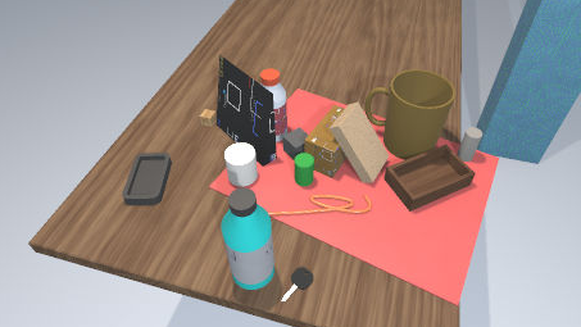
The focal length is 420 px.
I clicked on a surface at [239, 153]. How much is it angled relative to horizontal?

0°

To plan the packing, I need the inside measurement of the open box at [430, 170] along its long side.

10.5 cm

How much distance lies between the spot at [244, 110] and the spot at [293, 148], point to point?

10.0 cm

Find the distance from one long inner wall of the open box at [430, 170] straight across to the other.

5.8 cm

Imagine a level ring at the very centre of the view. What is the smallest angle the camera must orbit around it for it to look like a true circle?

42°

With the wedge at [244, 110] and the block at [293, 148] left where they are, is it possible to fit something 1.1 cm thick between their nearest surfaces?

yes

